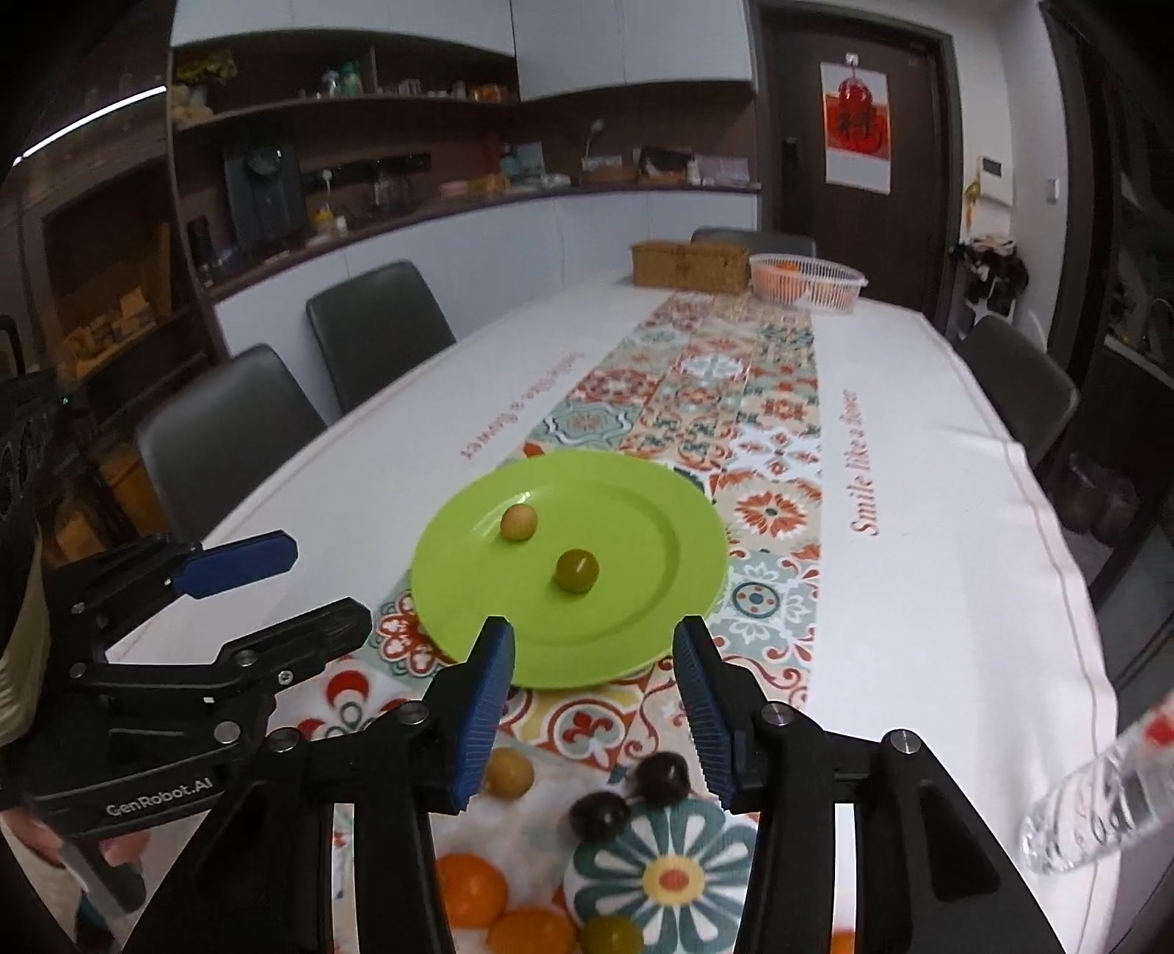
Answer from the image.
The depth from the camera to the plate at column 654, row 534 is 32.9 cm.
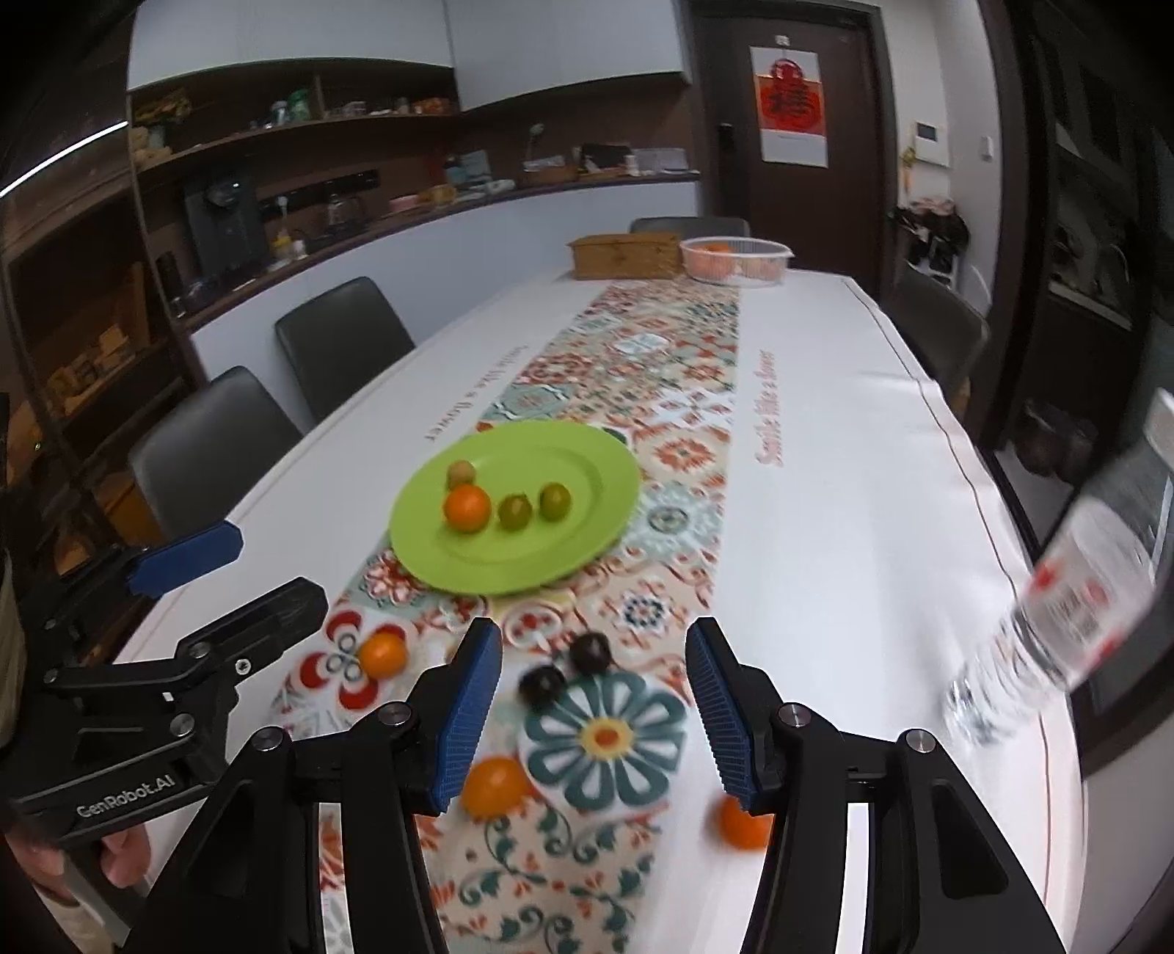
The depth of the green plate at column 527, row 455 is 44.2 cm.
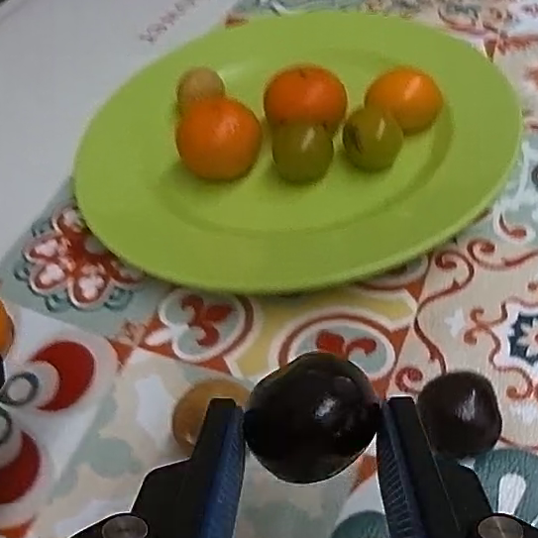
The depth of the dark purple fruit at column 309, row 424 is 11.5 cm.
